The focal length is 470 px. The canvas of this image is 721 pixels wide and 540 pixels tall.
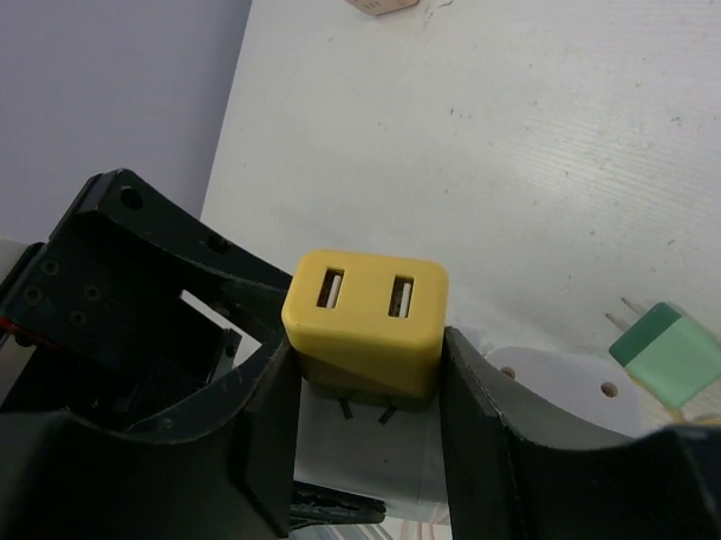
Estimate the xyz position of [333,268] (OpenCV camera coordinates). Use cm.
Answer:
(-0.7, 0.0, 12.2)

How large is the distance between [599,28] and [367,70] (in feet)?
0.69

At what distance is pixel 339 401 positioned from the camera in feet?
0.46

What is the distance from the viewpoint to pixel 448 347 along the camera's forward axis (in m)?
0.12

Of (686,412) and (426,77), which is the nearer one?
(686,412)

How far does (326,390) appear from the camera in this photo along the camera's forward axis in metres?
0.14

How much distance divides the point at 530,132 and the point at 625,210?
86mm

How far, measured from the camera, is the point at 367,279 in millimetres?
119

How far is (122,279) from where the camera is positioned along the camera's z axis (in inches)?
6.63

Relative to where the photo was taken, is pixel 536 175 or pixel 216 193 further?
pixel 216 193

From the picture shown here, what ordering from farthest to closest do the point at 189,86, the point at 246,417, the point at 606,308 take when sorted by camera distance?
the point at 189,86
the point at 606,308
the point at 246,417

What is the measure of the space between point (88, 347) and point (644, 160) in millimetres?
298

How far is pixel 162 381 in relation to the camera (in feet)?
0.58

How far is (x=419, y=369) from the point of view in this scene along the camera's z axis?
0.386 ft

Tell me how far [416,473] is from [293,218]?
40.3 cm

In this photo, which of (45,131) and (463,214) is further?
(45,131)

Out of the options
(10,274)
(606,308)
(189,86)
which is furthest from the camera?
(189,86)

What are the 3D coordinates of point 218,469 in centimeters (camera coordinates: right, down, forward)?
(-2.0, 2.9, 6.6)

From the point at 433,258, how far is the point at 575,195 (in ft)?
0.39

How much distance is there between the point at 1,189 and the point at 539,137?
567 millimetres

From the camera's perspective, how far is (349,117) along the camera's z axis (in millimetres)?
452

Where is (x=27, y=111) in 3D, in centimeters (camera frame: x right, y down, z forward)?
(-36.4, -17.3, 51.9)

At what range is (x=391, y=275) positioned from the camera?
0.12 metres
